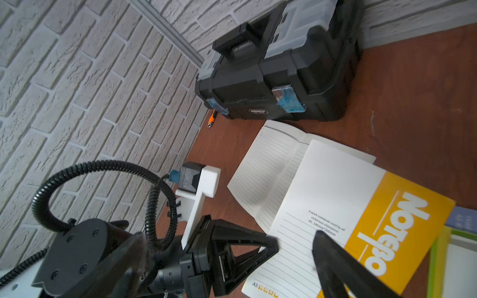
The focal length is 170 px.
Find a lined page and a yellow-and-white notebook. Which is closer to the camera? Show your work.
Lined page: pixel (272, 148), depth ≈ 43.4 cm
Yellow-and-white notebook: pixel (380, 214), depth ≈ 17.4 cm
Depths: 17.4 < 43.4
Answer: yellow-and-white notebook
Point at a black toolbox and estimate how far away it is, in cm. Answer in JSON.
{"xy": [279, 69], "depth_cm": 29.8}
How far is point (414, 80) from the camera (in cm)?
29.7
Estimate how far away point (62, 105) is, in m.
0.526
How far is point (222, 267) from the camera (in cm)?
19.9
